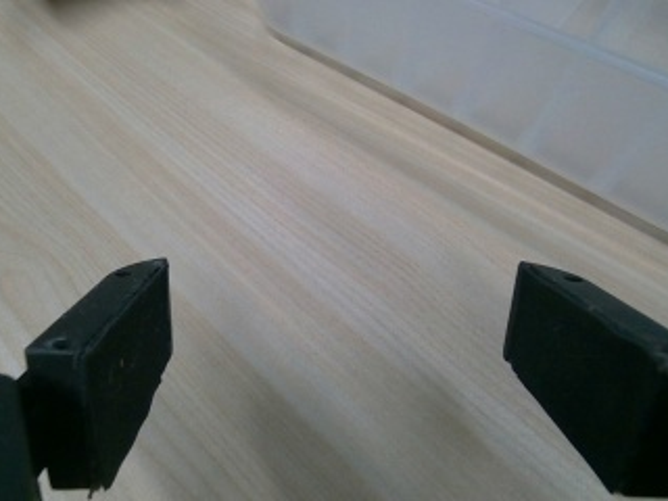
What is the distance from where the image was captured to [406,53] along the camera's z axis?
15.4cm

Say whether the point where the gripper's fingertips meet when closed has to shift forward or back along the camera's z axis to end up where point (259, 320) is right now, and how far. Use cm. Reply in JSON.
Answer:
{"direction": "forward", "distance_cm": 2.1}

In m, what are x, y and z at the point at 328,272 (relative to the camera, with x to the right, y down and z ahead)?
(-0.002, 0.007, 0.142)

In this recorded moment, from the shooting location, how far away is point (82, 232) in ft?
0.48

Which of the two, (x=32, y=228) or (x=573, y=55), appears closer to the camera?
(x=573, y=55)

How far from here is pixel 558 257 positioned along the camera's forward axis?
0.15 metres

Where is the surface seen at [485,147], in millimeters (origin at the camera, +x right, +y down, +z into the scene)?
(54, -37, 168)

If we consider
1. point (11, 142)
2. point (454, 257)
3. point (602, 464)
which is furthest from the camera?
point (11, 142)

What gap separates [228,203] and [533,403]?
0.11 metres

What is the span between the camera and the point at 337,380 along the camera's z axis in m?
0.12

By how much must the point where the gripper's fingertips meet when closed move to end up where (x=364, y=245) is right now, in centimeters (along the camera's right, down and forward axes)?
(1.1, -0.8, 3.4)

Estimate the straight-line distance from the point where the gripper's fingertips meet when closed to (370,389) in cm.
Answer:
3.5

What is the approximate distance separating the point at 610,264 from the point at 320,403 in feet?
0.32

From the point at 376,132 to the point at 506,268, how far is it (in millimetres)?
67

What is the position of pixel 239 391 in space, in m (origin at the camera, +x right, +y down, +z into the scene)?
(-0.026, 0.039, 0.123)

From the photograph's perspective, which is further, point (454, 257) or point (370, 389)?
point (454, 257)

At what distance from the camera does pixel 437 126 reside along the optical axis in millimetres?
173

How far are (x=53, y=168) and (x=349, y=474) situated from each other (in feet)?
0.48

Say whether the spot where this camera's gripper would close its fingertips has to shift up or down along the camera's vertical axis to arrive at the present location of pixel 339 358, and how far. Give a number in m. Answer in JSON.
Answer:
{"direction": "down", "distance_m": 0.024}

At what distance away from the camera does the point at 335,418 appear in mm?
120

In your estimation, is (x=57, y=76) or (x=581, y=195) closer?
(x=581, y=195)

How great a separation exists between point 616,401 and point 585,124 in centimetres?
8.8

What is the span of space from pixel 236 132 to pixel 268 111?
0.02 meters

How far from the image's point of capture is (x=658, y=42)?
19.4cm

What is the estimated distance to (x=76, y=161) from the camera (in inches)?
6.40

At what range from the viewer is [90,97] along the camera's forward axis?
0.18 metres

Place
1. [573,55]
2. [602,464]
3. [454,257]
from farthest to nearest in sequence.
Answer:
[454,257] > [573,55] > [602,464]
